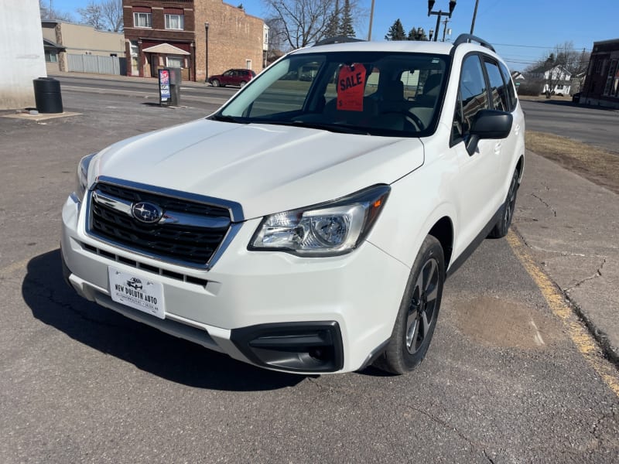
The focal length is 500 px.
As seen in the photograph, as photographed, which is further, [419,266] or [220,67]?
[220,67]

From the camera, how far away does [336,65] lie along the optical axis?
3922 millimetres

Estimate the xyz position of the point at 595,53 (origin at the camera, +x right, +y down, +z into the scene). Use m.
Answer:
(34.04, -21.23, 59.81)

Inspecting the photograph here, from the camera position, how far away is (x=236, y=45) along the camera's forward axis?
193 feet

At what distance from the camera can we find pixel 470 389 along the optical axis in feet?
9.49

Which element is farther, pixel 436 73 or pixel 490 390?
pixel 436 73

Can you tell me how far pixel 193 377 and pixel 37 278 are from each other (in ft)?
6.36

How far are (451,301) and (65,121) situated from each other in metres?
12.1

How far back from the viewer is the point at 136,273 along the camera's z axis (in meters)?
2.40

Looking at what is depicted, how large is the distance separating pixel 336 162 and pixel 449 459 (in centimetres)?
151

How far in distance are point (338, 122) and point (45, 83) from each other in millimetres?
12322

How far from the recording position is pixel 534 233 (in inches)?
233

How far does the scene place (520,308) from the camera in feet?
13.1

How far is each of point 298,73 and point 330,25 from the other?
57.7 meters

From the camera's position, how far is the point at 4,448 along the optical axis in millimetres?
2291

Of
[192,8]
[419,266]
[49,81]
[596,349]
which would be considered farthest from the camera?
[192,8]

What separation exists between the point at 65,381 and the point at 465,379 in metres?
2.29

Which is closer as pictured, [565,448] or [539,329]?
[565,448]

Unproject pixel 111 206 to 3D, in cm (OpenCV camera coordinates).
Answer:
(-101, -13, 255)

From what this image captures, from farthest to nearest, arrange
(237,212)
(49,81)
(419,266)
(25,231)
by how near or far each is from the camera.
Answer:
(49,81) → (25,231) → (419,266) → (237,212)

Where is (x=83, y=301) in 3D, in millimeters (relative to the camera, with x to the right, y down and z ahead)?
(-1650, 507, 3676)

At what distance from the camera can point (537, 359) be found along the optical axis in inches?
128

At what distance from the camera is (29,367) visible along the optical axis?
2875 mm
